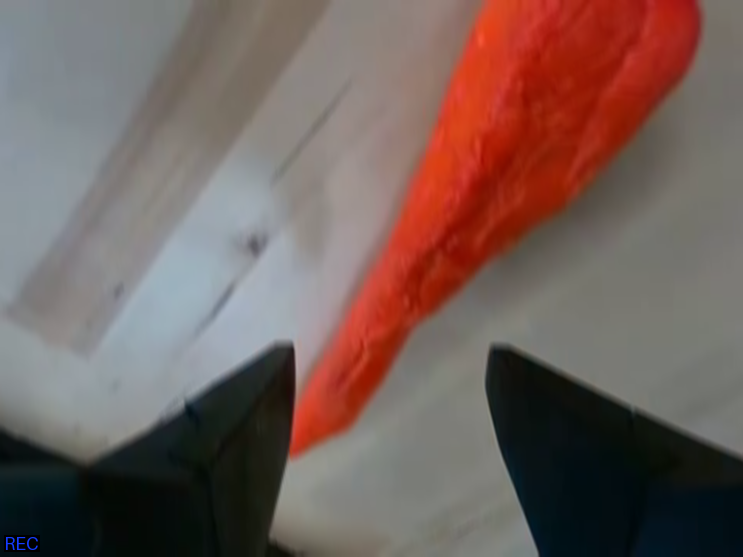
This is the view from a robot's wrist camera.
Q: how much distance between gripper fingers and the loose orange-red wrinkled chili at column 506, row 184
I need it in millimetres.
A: Roughly 46 mm
